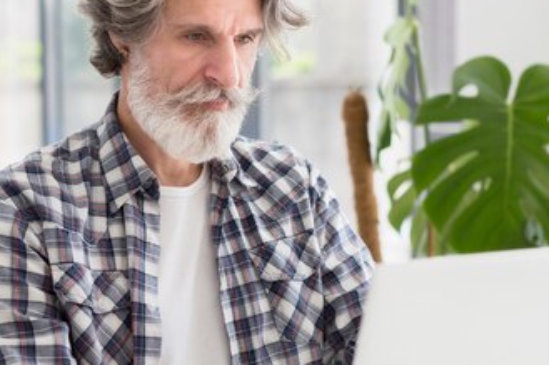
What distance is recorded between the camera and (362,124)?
11.7 feet

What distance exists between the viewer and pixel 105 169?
2.02m

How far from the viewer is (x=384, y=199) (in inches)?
197

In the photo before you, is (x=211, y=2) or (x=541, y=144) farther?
(x=541, y=144)

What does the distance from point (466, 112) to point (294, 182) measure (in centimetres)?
89

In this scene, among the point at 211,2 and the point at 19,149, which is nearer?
the point at 211,2

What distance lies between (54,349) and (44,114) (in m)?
4.67

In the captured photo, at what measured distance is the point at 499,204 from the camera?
298cm

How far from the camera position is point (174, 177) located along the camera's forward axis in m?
2.11

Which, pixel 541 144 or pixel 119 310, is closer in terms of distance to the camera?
pixel 119 310

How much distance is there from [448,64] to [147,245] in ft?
9.40

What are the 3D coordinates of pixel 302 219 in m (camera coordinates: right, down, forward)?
(0.04, 0.05, 2.14)

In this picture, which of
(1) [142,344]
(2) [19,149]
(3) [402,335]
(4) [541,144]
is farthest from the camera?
(2) [19,149]

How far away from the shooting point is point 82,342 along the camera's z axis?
6.15 feet

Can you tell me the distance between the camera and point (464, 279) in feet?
4.36

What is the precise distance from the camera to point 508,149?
297 cm

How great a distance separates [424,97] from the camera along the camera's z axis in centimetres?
345

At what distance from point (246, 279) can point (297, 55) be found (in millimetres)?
3475

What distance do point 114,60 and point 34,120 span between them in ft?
13.9

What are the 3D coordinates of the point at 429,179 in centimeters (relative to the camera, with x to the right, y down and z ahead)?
(31, -1, 294)

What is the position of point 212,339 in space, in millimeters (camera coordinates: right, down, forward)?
(-85, 217, 2035)

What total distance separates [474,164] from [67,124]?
3644 mm

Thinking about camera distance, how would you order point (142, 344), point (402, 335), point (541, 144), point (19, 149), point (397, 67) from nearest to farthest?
point (402, 335), point (142, 344), point (541, 144), point (397, 67), point (19, 149)
